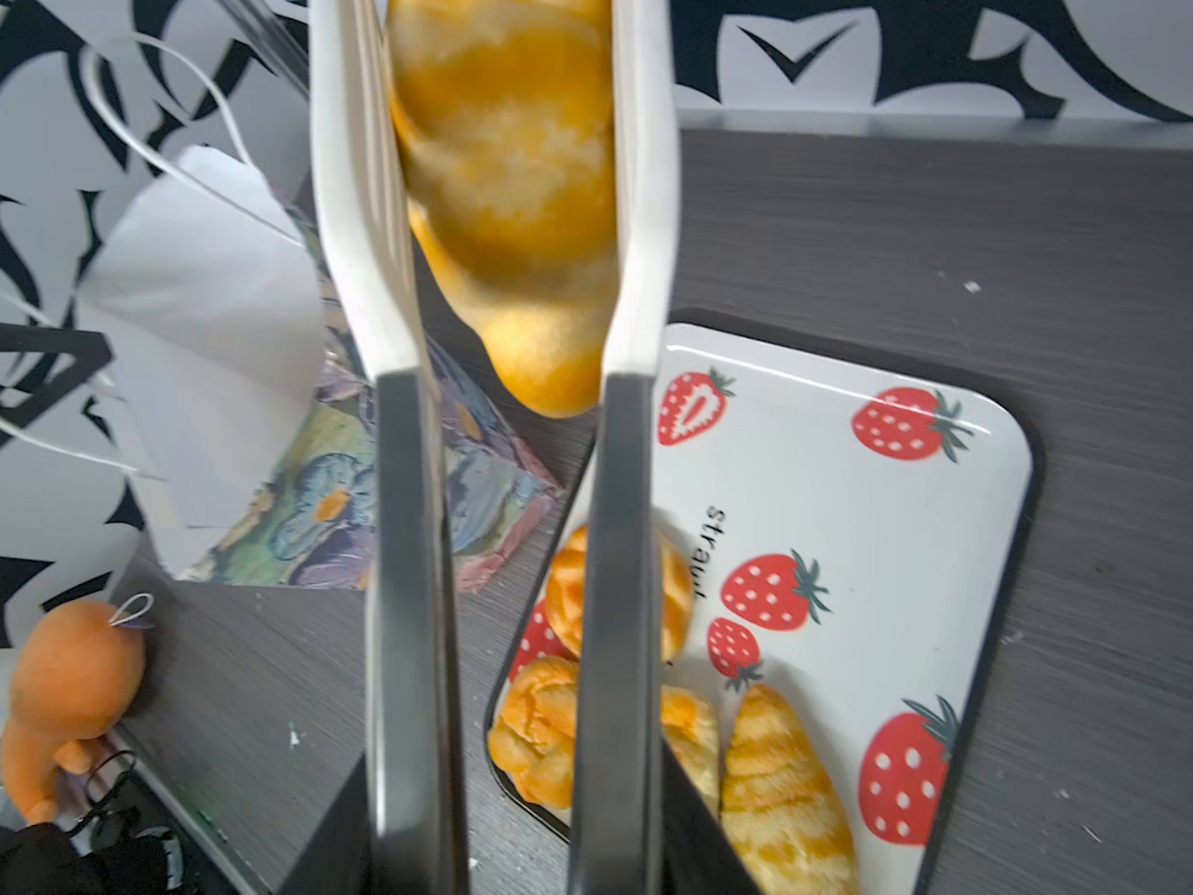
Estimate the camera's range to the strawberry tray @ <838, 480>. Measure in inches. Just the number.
14.9
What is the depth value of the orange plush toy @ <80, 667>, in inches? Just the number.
20.9
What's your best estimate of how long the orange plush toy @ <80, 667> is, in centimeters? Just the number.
21.4
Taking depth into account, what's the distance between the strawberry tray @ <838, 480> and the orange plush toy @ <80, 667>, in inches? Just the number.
26.3
